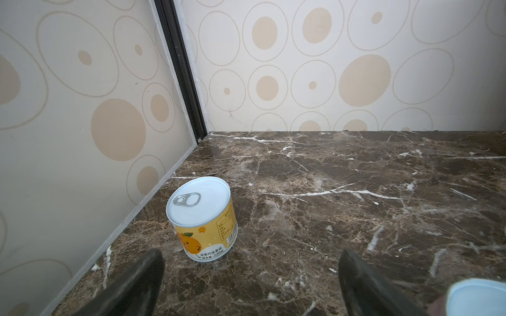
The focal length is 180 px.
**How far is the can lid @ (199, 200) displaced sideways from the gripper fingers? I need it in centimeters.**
5.9 centimeters to the left.

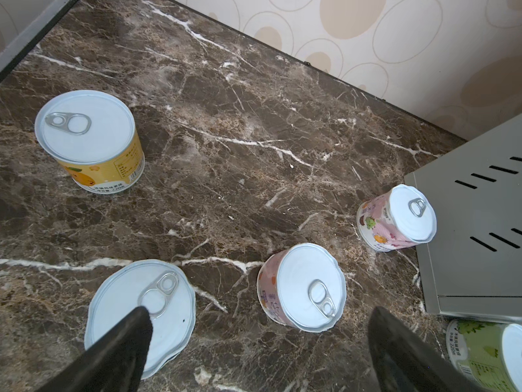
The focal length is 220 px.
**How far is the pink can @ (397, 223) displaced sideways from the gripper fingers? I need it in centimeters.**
17.4 centimeters to the right.

